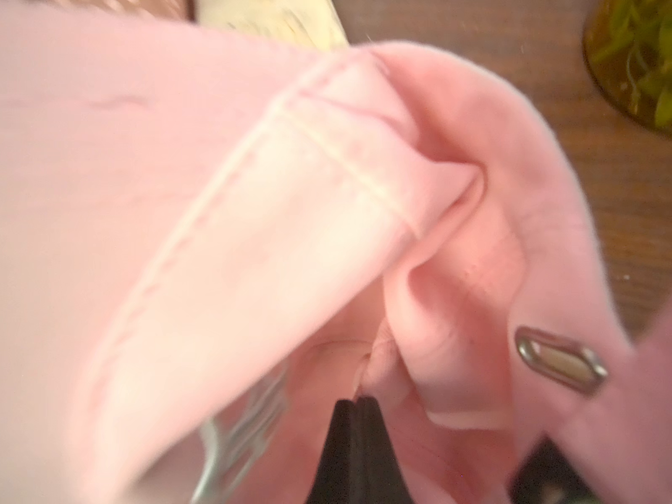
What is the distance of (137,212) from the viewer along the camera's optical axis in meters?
0.042

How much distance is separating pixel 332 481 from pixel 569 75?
25.4 centimetres

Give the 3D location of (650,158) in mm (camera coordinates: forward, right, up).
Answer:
(161, 186, 52)

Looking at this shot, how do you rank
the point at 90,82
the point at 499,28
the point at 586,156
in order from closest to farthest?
1. the point at 90,82
2. the point at 586,156
3. the point at 499,28

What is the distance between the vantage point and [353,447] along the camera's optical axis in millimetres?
71

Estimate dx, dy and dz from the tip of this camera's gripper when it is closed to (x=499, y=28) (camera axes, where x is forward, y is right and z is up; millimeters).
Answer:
(112, 118, 206)

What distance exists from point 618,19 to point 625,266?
13.5 cm

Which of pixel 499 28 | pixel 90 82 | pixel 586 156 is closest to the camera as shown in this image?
pixel 90 82

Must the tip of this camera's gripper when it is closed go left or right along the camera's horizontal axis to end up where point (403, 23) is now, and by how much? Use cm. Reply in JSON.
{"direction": "right", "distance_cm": 5.2}

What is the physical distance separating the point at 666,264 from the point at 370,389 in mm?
176

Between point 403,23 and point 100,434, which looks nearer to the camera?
point 100,434

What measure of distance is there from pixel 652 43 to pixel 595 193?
7.6 centimetres

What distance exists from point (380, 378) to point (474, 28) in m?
0.245

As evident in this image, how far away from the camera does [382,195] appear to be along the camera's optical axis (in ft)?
0.161

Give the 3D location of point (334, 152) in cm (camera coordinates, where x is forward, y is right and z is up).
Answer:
(4.6, 0.0, 1.5)

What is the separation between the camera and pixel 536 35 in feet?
0.650

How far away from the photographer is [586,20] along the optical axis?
192 millimetres

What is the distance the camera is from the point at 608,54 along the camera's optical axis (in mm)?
167

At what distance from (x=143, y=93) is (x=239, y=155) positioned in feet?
0.051

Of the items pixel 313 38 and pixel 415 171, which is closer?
pixel 415 171

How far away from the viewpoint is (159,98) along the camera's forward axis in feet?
0.137

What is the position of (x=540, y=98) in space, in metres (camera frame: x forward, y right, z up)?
(0.186, 0.137, 0.096)

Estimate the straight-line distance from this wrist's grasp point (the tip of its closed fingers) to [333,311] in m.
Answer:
0.057

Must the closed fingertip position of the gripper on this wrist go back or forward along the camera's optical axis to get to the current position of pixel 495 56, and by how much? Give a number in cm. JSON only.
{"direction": "forward", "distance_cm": 10.6}

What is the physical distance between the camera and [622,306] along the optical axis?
0.481ft

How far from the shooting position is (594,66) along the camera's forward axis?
175 millimetres
